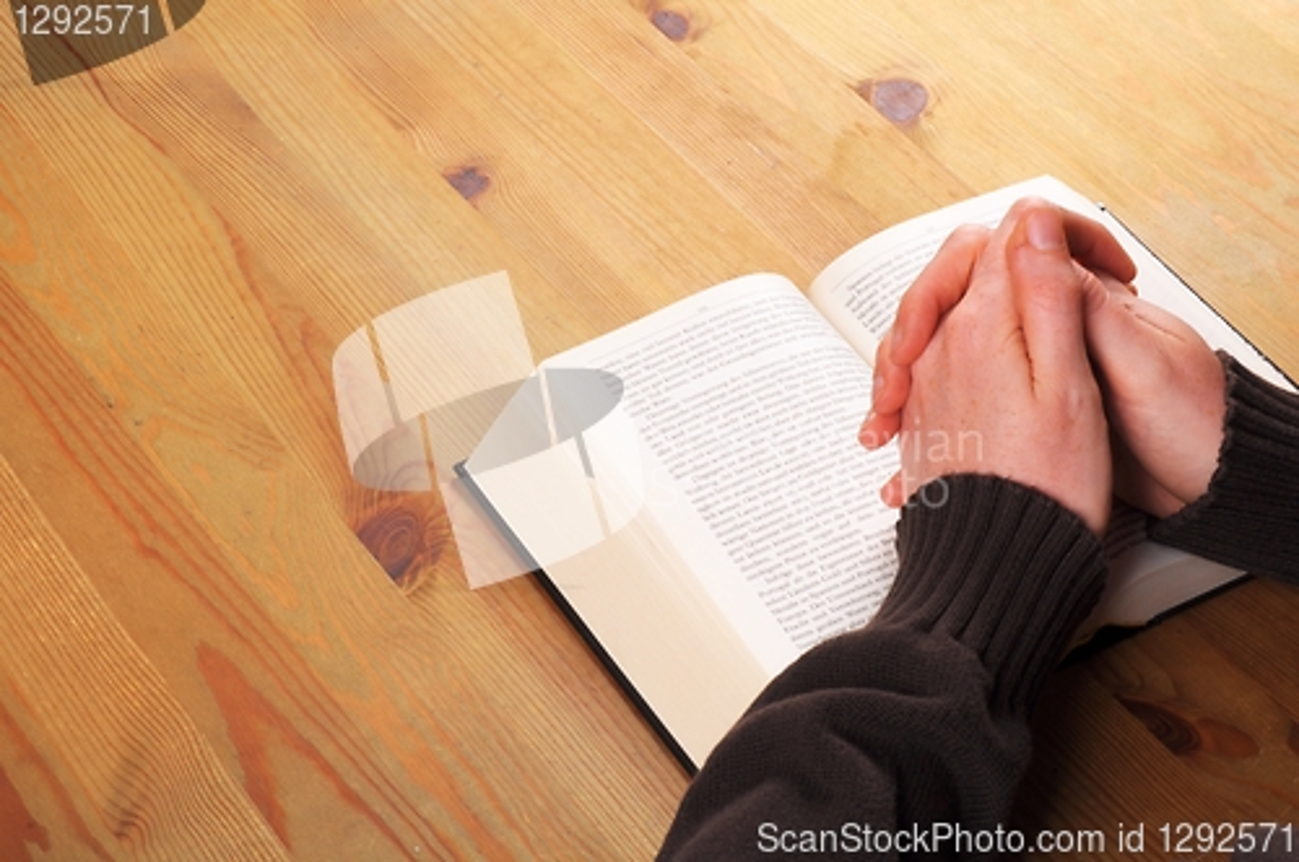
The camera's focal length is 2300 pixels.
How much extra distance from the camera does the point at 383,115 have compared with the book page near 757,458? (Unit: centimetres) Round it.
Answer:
about 16 cm
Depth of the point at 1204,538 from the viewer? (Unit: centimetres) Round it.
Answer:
about 85 cm
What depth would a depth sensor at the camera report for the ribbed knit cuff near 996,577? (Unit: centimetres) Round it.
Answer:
about 84 cm
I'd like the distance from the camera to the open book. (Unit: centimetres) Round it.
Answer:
about 88 cm
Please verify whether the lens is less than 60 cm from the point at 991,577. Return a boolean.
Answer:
false
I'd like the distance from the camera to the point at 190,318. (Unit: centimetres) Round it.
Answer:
about 96 cm
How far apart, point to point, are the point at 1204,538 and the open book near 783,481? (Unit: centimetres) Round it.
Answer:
about 16 cm
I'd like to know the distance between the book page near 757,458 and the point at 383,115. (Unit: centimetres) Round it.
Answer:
about 28 cm
